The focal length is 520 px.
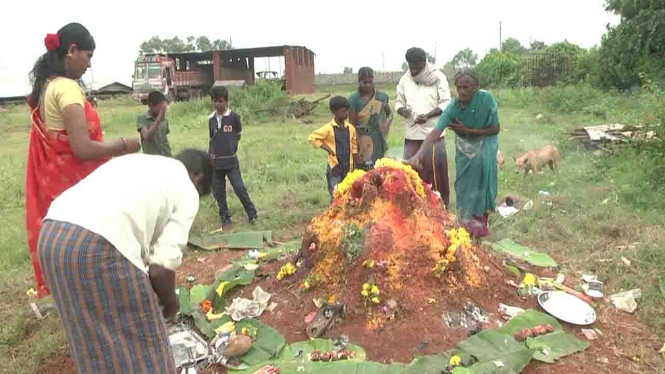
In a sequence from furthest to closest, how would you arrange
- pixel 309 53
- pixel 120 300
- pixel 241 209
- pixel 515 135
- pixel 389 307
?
pixel 309 53 > pixel 515 135 > pixel 241 209 > pixel 389 307 > pixel 120 300

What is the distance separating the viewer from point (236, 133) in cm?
612

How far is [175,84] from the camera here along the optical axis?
26.8 m

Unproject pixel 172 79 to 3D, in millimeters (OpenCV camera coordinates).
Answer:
(-8132, -5461, 26578)

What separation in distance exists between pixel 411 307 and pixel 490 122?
2.13 metres

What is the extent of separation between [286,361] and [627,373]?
6.96 ft

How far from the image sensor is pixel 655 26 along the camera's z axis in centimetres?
1498

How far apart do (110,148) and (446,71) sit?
145 feet

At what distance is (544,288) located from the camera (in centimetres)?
415

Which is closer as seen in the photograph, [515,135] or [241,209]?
[241,209]

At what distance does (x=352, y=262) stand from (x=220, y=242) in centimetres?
240

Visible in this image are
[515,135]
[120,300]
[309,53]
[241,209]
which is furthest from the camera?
[309,53]

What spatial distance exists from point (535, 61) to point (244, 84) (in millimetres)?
13566

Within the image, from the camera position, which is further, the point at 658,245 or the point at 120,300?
the point at 658,245

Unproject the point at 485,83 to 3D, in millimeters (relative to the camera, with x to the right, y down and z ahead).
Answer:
(8306, -5599, 28344)

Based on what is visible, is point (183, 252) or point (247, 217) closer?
point (183, 252)

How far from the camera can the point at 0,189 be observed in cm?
857

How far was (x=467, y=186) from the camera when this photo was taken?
16.9 feet

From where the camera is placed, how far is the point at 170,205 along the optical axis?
2.06m

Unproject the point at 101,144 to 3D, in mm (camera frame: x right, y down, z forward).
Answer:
(-1354, -251, 3061)

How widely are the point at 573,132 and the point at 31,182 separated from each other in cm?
1058

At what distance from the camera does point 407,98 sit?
19.1 ft

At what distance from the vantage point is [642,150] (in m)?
7.18
